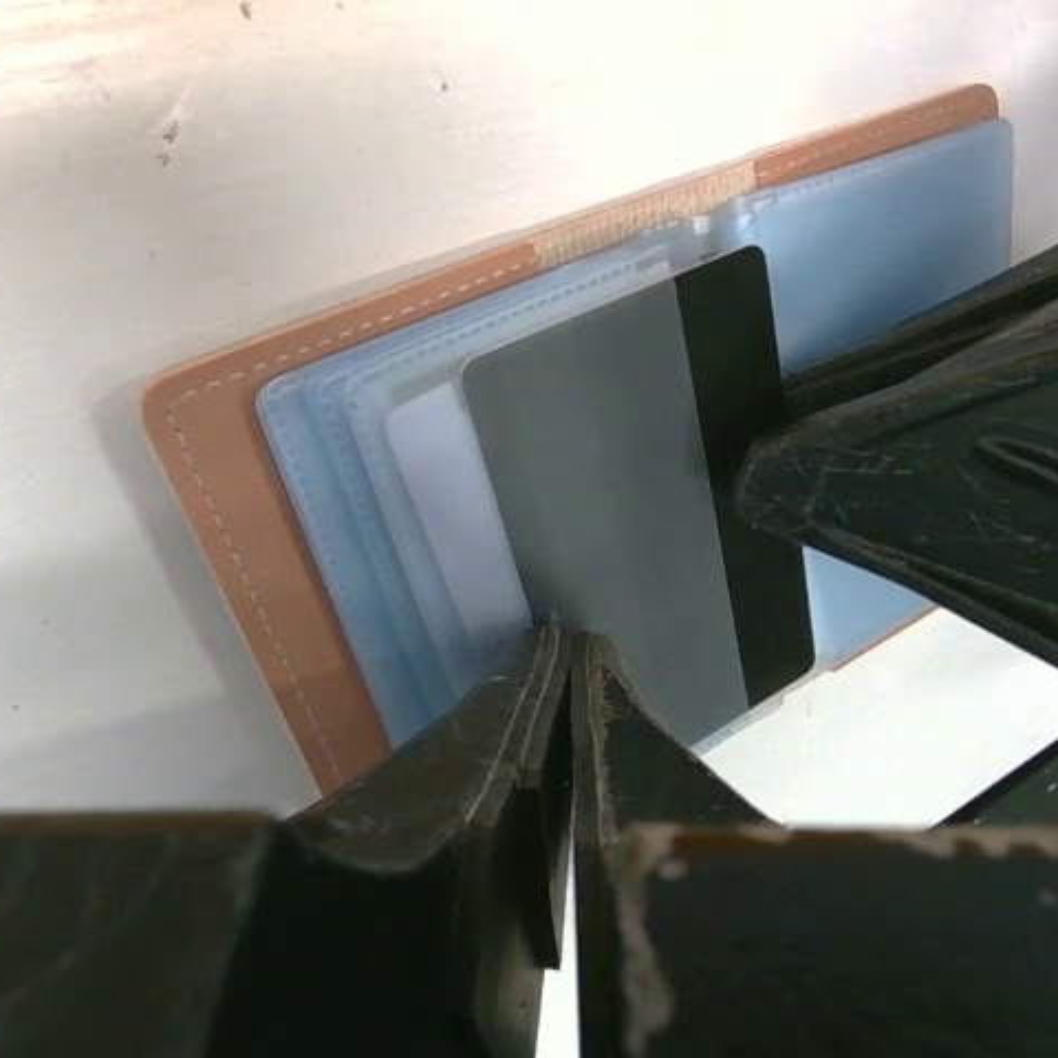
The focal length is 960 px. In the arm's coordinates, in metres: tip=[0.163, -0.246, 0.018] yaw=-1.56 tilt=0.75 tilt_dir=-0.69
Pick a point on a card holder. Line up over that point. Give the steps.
Card holder: pixel (247, 510)
Going straight down, the gripper lands at: (530, 615)
Gap right in the image ≈ -0.044 m
Gap up in the image ≈ 0.026 m
Image right, in the arm's axes = (cos(yaw), sin(yaw)) = (cos(-1.56), sin(-1.56)) = (0.011, -1.000)
Image up, in the arm's axes = (-sin(yaw), cos(yaw)) = (1.000, 0.011)
Move = gap right × image right + gap up × image up = -0.044 × (0.011, -1.000) + 0.026 × (1.000, 0.011) = (0.026, 0.044) m
Goal = tip + move = (0.163, -0.246) + (0.026, 0.044) = (0.189, -0.202) m
Length of the move = √(0.026² + 0.044²) = 0.051 m
Lined up already (within 0.02 m)? 0.051 ≥ 0.02, so no
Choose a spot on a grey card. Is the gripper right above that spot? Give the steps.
Grey card: pixel (600, 510)
Going straight down, the gripper lands at: (530, 615)
Gap right in the image ≈ 0.009 m
Gap up in the image ≈ 0.019 m
Image right, in the arm's axes = (cos(yaw), sin(yaw)) = (cos(-1.56), sin(-1.56)) = (0.011, -1.000)
Image up, in the arm's axes = (-sin(yaw), cos(yaw)) = (1.000, 0.011)
Move = gap right × image right + gap up × image up = 0.009 × (0.011, -1.000) + 0.019 × (1.000, 0.011) = (0.019, -0.009) m
Goal = tip + move = (0.163, -0.246) + (0.019, -0.009) = (0.182, -0.255) m
Length of the move = √(0.019² + (-0.009)²) = 0.021 m
Lined up (within 0.02 m)? 0.021 ≥ 0.02, so no
